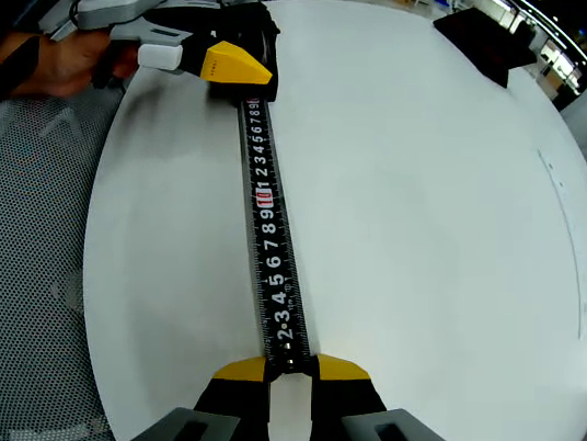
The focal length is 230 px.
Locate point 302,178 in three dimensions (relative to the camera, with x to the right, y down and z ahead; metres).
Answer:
(0.006, -0.029, 0.156)

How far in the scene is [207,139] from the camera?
17.1cm

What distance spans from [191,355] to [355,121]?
210 millimetres

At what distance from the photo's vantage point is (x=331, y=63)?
0.688 ft

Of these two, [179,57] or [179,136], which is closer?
[179,57]

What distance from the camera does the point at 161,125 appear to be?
181mm

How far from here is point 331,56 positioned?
21.6 centimetres

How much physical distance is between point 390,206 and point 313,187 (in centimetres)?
5.4

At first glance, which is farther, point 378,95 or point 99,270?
point 378,95

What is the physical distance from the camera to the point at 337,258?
0.450 feet

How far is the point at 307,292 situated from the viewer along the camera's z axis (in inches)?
5.12

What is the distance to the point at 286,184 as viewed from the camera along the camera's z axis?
6.08 inches

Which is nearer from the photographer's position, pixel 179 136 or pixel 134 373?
pixel 134 373

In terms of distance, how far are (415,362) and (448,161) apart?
162 millimetres

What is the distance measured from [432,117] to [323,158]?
0.431 ft

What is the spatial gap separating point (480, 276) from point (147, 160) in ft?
0.939

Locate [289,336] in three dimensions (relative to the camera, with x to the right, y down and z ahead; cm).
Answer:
(-0.2, 5.5, 10.1)

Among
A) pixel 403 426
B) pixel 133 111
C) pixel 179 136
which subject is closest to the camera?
pixel 403 426

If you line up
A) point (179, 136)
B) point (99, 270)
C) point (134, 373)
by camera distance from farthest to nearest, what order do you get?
point (179, 136) > point (99, 270) > point (134, 373)

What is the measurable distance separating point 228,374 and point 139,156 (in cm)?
18.9

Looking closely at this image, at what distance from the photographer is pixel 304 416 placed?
102 mm

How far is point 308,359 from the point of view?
9.9cm

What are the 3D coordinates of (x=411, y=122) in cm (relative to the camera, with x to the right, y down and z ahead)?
(10.7, -9.2, 18.0)
